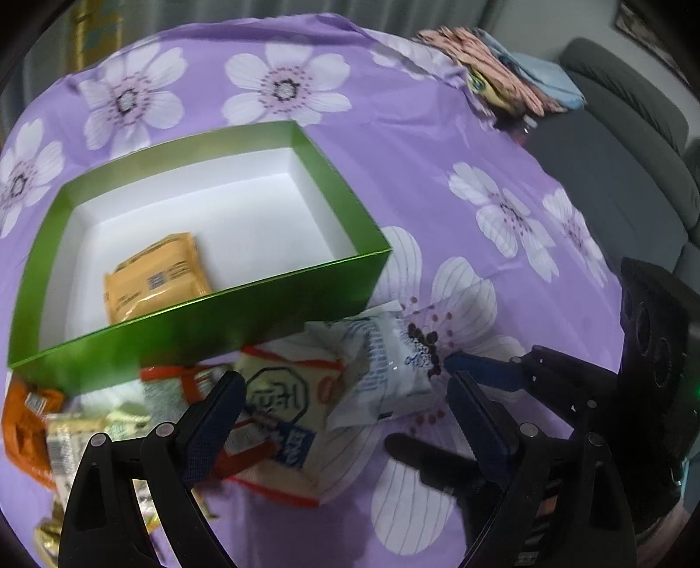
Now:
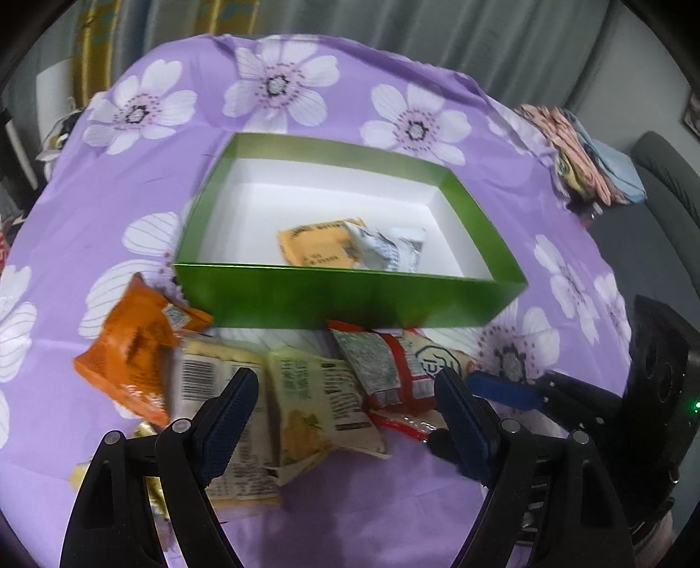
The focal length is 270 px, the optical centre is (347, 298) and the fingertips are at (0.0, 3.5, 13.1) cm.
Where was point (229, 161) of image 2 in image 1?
[62, 217]
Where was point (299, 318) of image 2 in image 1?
[130, 369]
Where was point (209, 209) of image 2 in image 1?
[44, 279]
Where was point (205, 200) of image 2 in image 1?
[29, 276]
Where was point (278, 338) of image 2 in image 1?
[118, 395]
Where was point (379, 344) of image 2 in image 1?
[176, 395]
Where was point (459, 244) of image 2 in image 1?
[320, 212]
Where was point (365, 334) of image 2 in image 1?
[167, 382]
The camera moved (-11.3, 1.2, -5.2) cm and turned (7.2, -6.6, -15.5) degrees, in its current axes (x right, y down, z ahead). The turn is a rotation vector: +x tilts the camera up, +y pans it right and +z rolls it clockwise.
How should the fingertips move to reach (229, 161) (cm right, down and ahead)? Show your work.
Match in image 1: (62, 217)
Lens distortion: too large to triangulate
Depth by eye ~ 22.8 cm
Right of the camera ~ -12.0 cm
Down from the camera ~ -13.8 cm
Offset = (right, down, depth) - fingertips = (-12.0, -13.8, 22.8) - (0.0, 3.5, 13.1) = (-12.0, -17.3, 9.7) cm
Between the fingers? no
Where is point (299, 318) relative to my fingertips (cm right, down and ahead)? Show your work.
Match in image 1: (130, 369)
Lens distortion: too large to triangulate
Depth by eye ~ 18.8 cm
Right of the camera = (x - centre x) * depth / focal length = (299 - 347) * 18.8 / 270 = -3.3 cm
Down from the camera = (y - centre y) * depth / focal length = (318 - 298) * 18.8 / 270 = 1.4 cm
Offset = (right, down, depth) - fingertips = (-3.3, 1.4, 18.8) - (0.0, 3.5, 13.1) = (-3.3, -2.1, 5.7) cm
Between the fingers? no
